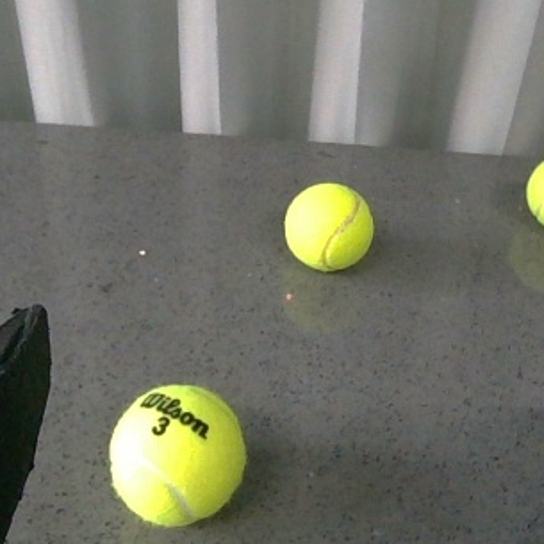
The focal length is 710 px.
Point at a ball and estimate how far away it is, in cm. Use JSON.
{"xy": [177, 452], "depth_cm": 33.6}
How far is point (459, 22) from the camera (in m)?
0.667
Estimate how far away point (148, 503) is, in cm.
33.7
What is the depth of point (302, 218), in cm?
52.6
